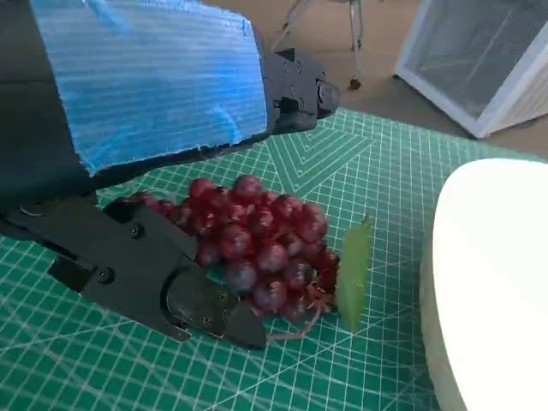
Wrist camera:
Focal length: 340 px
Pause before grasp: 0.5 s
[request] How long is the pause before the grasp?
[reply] The pause before the grasp is 0.5 s.
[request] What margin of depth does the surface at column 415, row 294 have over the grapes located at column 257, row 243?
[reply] 0.04 m
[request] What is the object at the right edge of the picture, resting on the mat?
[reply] It is a smooth white object with a rounded edge, only partly in view.
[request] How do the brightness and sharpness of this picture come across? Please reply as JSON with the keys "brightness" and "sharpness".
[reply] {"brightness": "well lit, with a very bright white area on the right", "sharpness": "slightly soft"}
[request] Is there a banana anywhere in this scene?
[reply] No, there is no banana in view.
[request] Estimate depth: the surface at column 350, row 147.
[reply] 0.32 m
